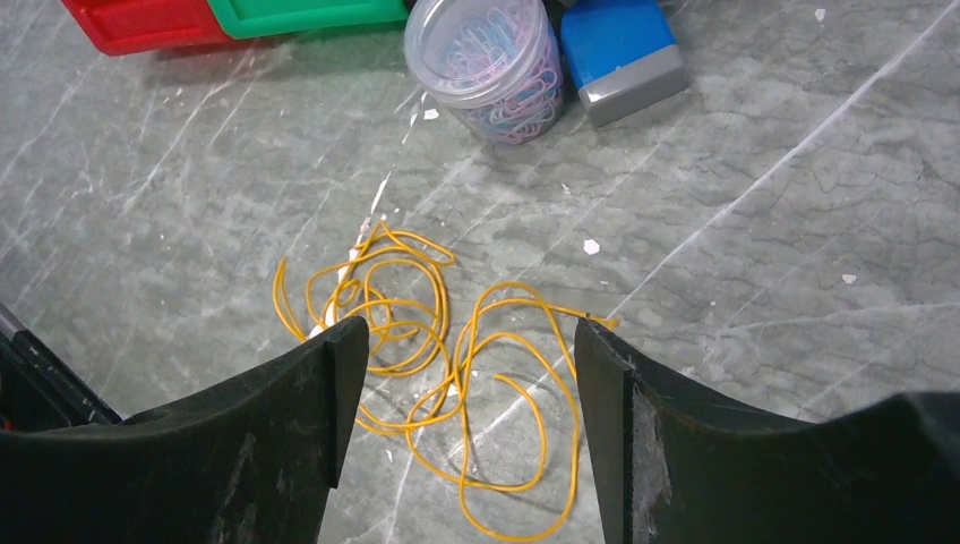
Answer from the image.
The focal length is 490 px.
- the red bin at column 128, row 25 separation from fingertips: 32 centimeters
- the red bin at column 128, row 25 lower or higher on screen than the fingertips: higher
